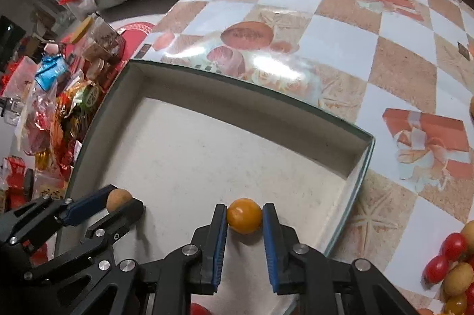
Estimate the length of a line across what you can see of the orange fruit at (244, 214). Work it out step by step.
True span ≈ 2.2 cm
Endpoints: (244, 198), (244, 235)
Apparent span = 235 - 198 = 37 px
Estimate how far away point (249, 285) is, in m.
0.118
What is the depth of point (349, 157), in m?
0.119
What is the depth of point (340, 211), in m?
0.100
